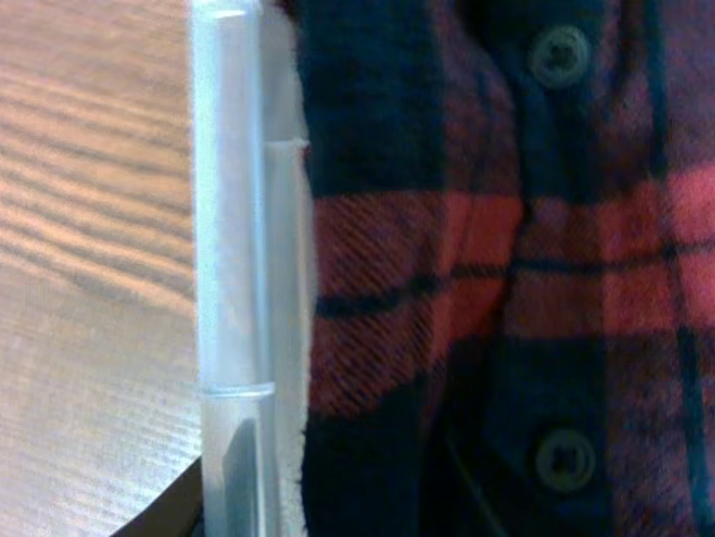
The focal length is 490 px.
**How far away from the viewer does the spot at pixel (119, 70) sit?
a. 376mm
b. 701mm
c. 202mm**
c

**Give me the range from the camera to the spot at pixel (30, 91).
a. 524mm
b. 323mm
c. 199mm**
c

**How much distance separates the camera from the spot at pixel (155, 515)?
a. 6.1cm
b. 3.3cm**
a

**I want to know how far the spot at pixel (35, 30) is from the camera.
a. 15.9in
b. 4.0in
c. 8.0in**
c

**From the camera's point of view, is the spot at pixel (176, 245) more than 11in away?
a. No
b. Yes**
a

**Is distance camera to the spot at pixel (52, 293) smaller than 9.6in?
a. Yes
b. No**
a

